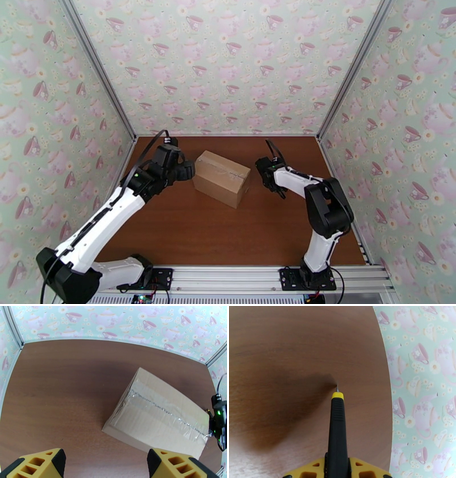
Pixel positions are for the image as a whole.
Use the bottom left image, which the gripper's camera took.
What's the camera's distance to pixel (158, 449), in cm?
8.2
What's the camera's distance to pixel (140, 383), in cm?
21.1
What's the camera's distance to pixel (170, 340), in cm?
50.0
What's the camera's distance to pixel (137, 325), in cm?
44.2
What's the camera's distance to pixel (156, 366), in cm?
46.3
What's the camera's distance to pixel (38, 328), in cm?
41.0
